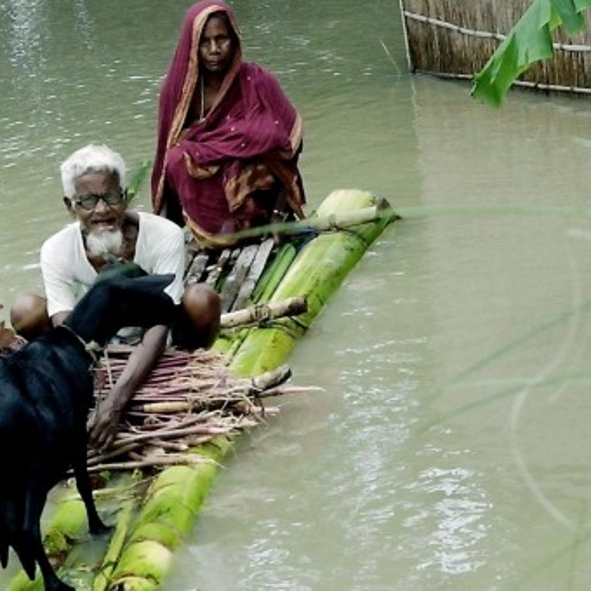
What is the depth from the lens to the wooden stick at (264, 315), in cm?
540.6
